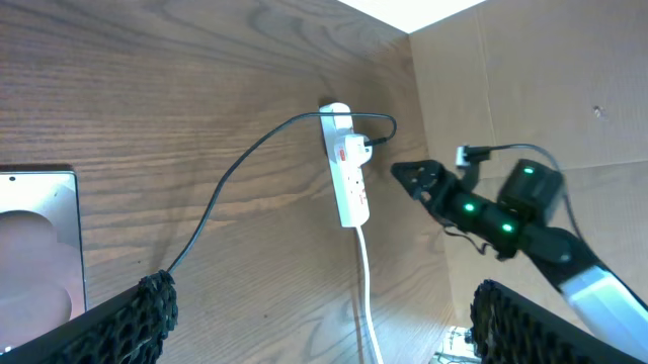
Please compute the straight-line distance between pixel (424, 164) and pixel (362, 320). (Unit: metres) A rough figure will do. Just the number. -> 0.29
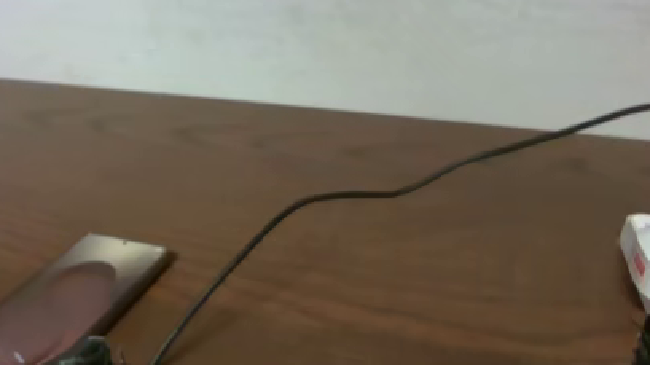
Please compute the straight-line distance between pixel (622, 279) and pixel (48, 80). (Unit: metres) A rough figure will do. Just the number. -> 0.73
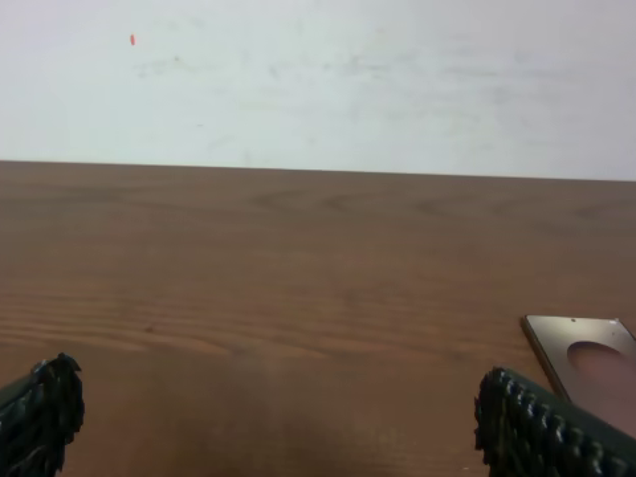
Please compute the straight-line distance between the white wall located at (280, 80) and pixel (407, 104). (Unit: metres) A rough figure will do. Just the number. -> 0.17
